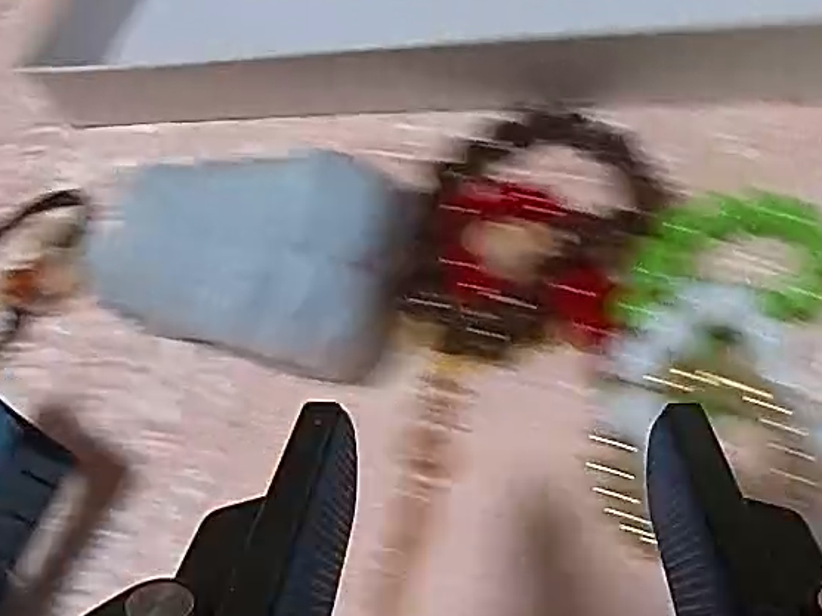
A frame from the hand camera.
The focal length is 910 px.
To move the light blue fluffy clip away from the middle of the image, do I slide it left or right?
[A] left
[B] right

A

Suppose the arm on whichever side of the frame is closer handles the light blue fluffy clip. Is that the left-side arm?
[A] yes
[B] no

A

